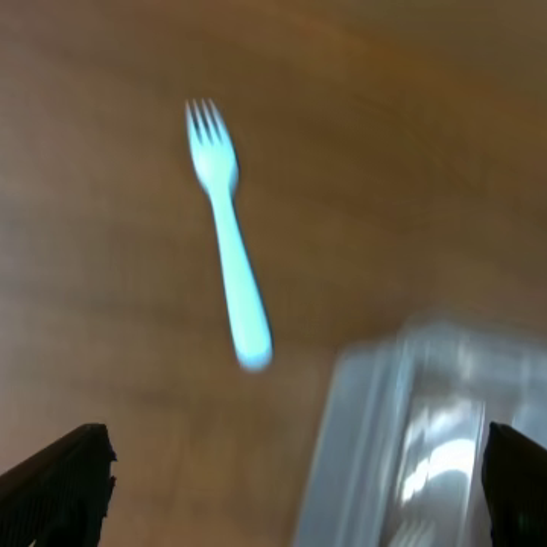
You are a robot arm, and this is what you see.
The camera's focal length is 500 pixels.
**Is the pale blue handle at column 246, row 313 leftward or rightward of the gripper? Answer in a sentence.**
Compared with the jaws, the pale blue handle at column 246, row 313 is off to the left.

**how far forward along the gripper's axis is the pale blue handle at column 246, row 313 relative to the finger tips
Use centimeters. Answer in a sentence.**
Along the tool axis, the pale blue handle at column 246, row 313 sits beyond the tool tip by 18.4 cm.

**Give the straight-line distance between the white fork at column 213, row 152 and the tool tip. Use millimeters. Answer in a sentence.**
The white fork at column 213, row 152 is located 243 mm from the end effector's fingertips.

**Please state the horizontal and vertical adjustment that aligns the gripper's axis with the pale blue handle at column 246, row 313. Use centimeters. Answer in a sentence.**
To line the gripper up with the pale blue handle at column 246, row 313 in its own frame, it should move 3.1 cm left and 7.9 cm down.

